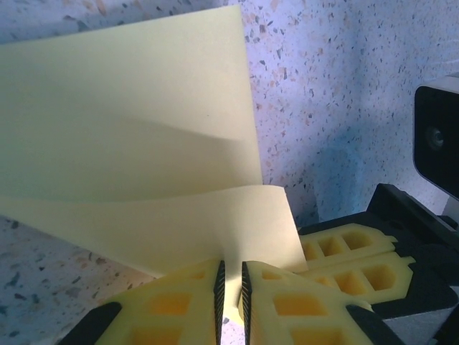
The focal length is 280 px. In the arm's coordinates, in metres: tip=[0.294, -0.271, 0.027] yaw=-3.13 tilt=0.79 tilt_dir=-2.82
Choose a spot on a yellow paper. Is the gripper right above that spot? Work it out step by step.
Yellow paper: at (136, 111)
Where the gripper would land: (227, 271)
Offset right in the picture ≈ -0.022 m
Offset up in the picture ≈ 0.053 m
Picture right, in the arm's axes = (cos(yaw), sin(yaw)) = (cos(-3.13), sin(-3.13)) = (-1.000, -0.012)
Picture up, in the arm's axes = (-sin(yaw), cos(yaw)) = (0.012, -1.000)
Move = offset right × picture right + offset up × picture up = -0.022 × (-1.000, -0.012) + 0.053 × (0.012, -1.000) = (0.023, -0.053) m
Goal = tip + move = (0.294, -0.271) + (0.023, -0.053) = (0.317, -0.324) m
Length of the move = √(0.023² + (-0.053)²) = 0.058 m
Lined up (within 0.02 m)? 0.058 ≥ 0.02, so no
